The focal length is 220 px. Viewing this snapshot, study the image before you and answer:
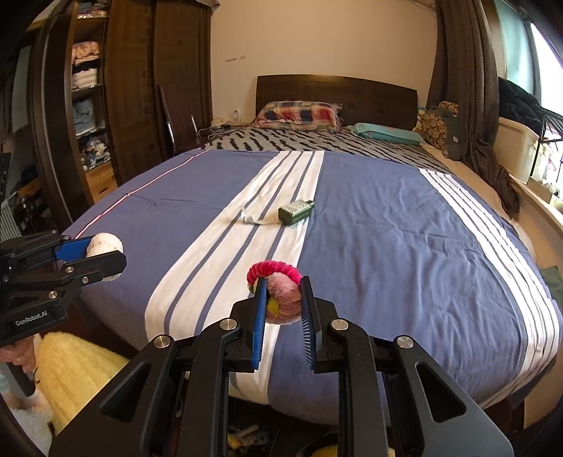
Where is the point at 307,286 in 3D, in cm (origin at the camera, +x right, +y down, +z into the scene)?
(1.3, 2.7, 10.5)

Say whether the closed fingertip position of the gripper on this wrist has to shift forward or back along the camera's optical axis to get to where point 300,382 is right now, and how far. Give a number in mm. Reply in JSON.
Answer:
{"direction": "forward", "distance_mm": 72}

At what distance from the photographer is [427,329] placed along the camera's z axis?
0.21 metres

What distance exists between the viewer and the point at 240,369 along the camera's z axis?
0.06 meters

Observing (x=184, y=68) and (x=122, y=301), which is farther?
(x=184, y=68)

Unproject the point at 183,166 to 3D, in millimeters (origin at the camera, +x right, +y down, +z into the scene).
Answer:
(-402, -270, 801)

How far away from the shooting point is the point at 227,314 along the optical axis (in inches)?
10.02

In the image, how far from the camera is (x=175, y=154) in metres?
1.49

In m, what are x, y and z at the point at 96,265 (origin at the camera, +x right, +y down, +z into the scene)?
(-0.127, 0.023, 0.108)

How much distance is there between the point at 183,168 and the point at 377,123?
158.8cm

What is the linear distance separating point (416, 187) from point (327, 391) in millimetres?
678

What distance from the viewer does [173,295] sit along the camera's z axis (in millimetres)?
278

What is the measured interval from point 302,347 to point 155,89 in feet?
6.06

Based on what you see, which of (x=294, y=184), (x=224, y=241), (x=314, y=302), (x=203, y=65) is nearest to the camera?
(x=314, y=302)

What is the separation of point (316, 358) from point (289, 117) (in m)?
1.64

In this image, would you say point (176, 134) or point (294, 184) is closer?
point (294, 184)

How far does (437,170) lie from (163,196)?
1.18 metres

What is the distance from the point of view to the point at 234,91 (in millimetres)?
1786

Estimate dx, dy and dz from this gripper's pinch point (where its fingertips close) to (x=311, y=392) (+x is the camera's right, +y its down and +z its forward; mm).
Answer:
(34, 146, 66)

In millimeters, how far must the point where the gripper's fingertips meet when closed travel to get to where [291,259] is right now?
209

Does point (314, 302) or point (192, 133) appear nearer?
point (314, 302)

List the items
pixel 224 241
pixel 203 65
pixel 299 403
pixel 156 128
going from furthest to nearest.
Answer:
pixel 203 65
pixel 156 128
pixel 224 241
pixel 299 403

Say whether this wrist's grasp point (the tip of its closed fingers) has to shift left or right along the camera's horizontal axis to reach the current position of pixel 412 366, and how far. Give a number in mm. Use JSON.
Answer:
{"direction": "right", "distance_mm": 39}

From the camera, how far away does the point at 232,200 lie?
1.731ft

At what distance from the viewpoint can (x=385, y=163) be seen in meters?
0.81

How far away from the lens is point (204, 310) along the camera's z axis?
0.852ft

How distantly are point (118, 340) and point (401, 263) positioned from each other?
51.7 centimetres
